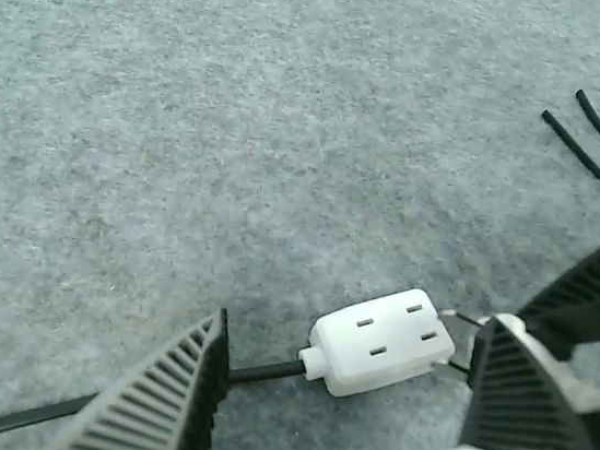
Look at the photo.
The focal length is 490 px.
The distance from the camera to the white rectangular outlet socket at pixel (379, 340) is 15.7 cm.
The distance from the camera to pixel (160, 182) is 19.3 cm.
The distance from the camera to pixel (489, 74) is 25.3 cm.
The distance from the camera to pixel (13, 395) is 14.5 cm.
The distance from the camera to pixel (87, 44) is 22.1 cm.
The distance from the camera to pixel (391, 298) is 16.6 cm.
